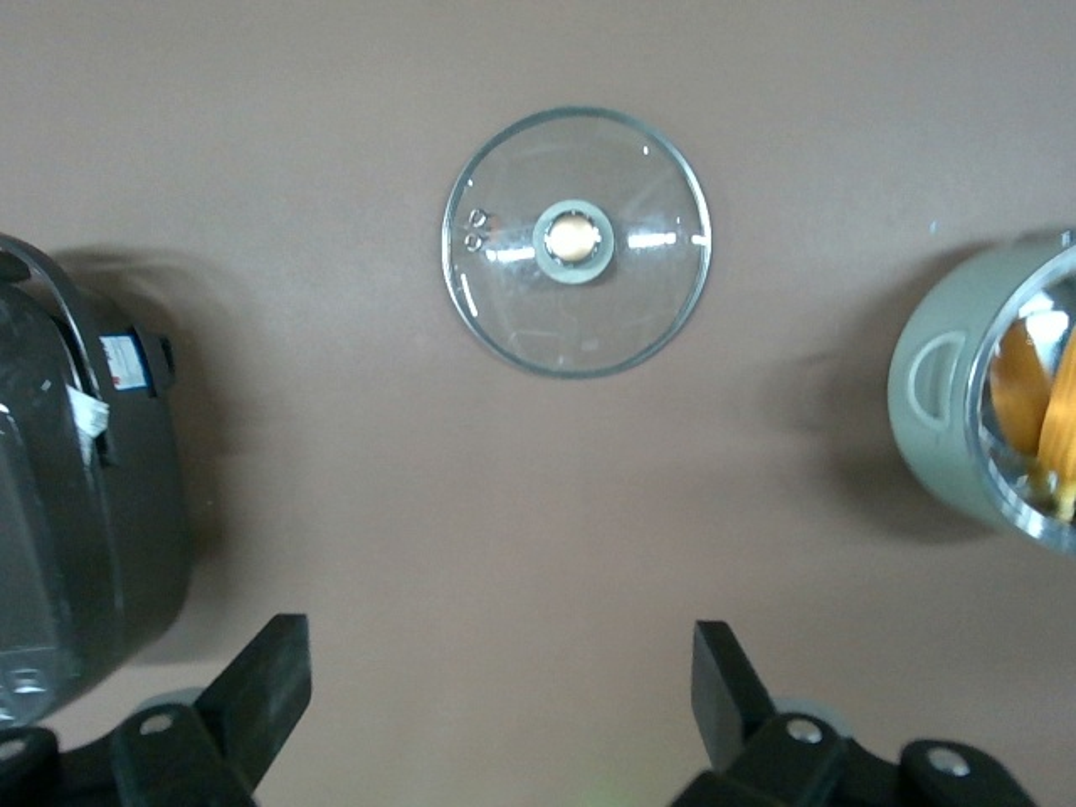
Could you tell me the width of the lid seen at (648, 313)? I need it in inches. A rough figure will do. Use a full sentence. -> For the lid seen at (648, 313), the width is 10 in.
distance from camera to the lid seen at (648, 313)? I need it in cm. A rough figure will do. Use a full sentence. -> The z-distance from the camera to the lid seen at (648, 313) is 60 cm.
